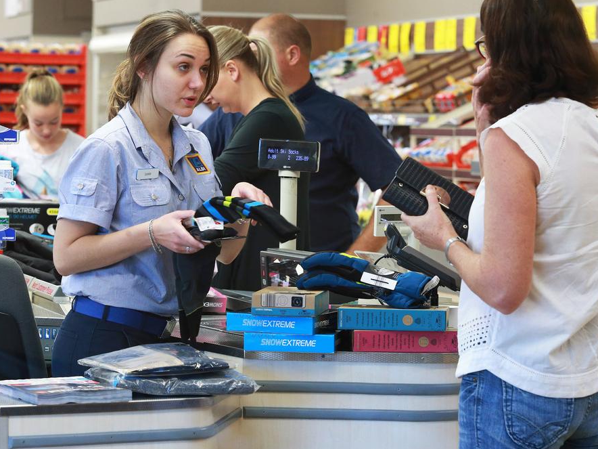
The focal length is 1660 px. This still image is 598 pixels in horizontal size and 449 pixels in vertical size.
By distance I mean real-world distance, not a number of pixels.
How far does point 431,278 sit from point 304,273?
0.41 meters

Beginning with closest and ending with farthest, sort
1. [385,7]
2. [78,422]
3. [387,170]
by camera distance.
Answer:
[78,422]
[387,170]
[385,7]

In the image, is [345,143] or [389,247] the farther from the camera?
[345,143]

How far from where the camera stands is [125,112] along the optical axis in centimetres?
438

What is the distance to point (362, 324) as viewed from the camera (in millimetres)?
4347

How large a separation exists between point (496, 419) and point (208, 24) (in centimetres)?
1217

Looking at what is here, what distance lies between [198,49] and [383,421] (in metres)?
1.10

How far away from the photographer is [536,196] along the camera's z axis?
312cm

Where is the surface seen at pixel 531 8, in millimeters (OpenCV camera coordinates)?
(444, -412, 3163)

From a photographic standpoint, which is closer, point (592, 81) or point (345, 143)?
point (592, 81)

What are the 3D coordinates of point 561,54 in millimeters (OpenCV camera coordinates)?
(504, -327, 3182)

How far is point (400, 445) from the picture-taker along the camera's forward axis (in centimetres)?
438

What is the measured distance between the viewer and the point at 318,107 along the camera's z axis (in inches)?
285

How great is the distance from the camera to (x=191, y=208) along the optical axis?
15.1 ft

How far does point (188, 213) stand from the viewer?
413 centimetres

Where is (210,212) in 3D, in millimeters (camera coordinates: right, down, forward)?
(-224, -29, 4213)

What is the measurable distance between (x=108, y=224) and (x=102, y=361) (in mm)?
388

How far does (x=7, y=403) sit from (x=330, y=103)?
142 inches

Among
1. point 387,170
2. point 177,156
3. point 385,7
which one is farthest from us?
point 385,7

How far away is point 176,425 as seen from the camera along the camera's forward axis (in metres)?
3.97

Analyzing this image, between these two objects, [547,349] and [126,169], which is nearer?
[547,349]

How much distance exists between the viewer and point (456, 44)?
1327 cm

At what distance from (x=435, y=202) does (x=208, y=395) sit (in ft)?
2.60
